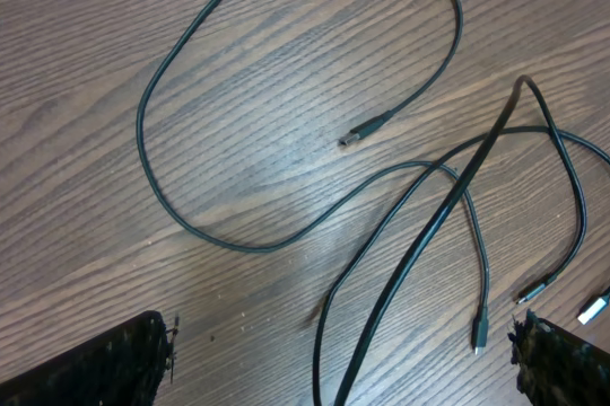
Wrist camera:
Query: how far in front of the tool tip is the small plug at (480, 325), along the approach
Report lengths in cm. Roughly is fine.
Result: 16 centimeters
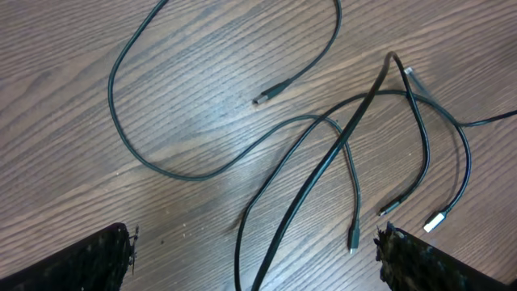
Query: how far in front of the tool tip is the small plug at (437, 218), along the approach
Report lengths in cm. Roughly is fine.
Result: 19 centimeters
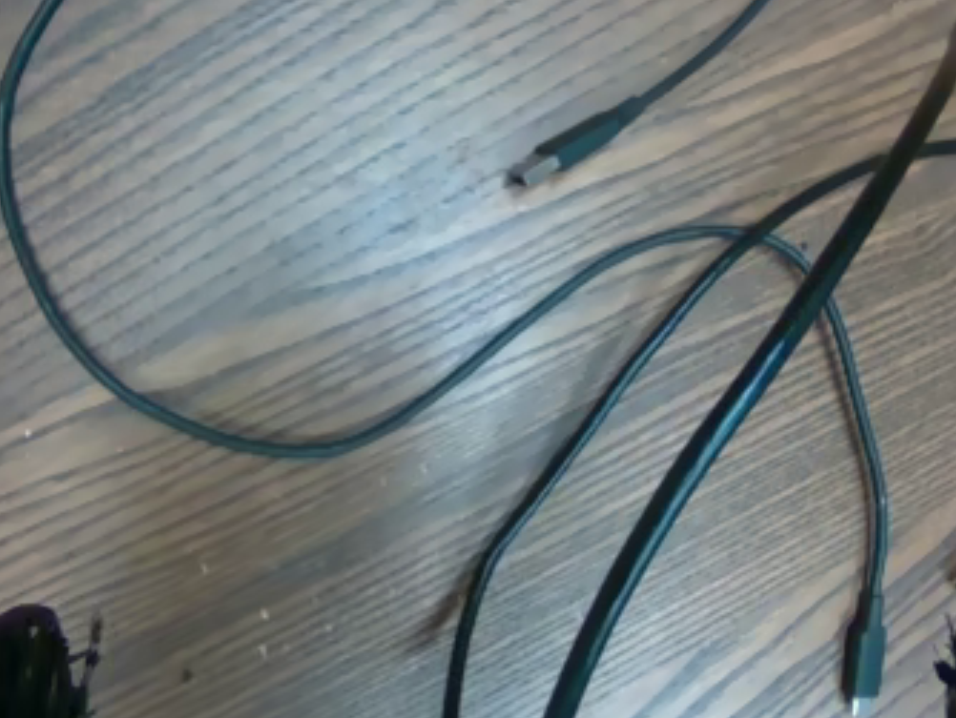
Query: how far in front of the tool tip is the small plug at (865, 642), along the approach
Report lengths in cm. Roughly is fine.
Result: 16 centimeters
